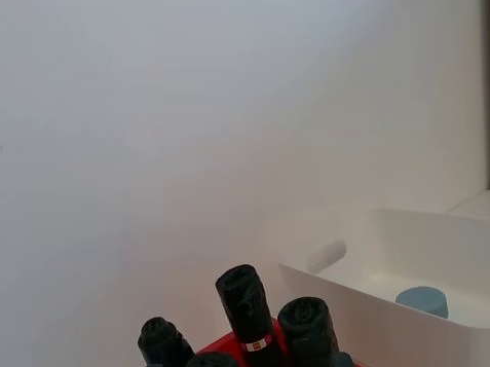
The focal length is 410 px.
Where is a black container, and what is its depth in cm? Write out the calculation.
Location: (239, 286)
Endpoints: (239, 342), (272, 328)
Size in the image = √((272 - 239)² + (342 - 328)²) = 36 px
True size ≈ 3.7 cm
Distance from the camera = focal length · true size / size in the image = 410 · 3.7 / 36 = 42.1 cm
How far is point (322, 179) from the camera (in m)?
0.631
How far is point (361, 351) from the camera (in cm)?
45.1
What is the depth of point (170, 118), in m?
0.500
